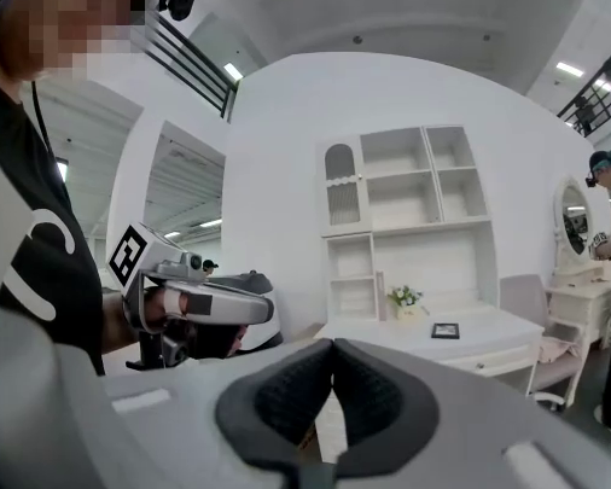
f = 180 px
Operator: Where along the depth axis is the point at (314, 268), counting from the camera? Give it in metres.
Robot: 1.331 m
Operator: I need the actual distance from the point at (277, 109) to the point at (314, 268), not the on-screen one. Give it in metres.
Robot: 1.682 m
Operator: What is the distance between the camera and the point at (484, 355)? Give it in metres.
Robot: 0.415 m
